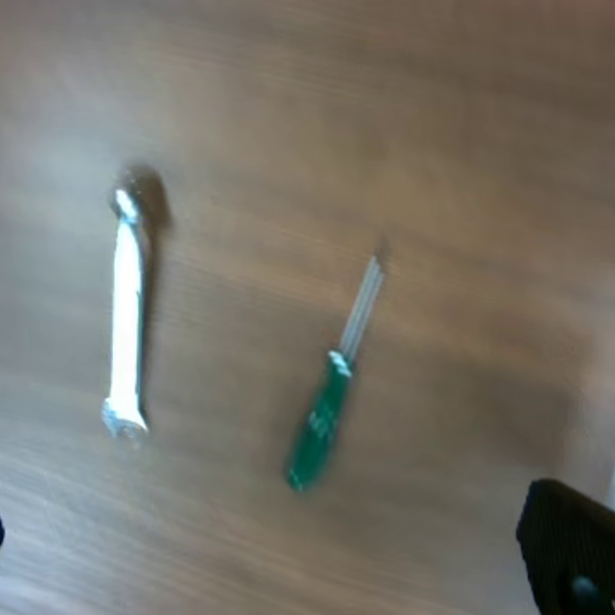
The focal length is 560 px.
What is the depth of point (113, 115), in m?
0.293
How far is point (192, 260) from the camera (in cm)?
29.6
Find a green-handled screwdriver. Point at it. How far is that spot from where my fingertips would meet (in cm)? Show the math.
Where the fingertips would meet: at (258, 505), depth ~ 9.5 cm
Green-handled screwdriver: at (322, 424), depth ~ 28.5 cm
Ahead = object depth - fingertip depth = 28.5 - 9.5 = 19.0 cm
Right of the fingertips ~ 3.1 cm
Down from the fingertips ~ 2.5 cm
Straight-line distance = sqrt(ahead**2 + right**2 + down**2) = sqrt(19.0**2 + 3.1**2 + 2.5**2) = 19.4 cm
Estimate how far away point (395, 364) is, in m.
0.298
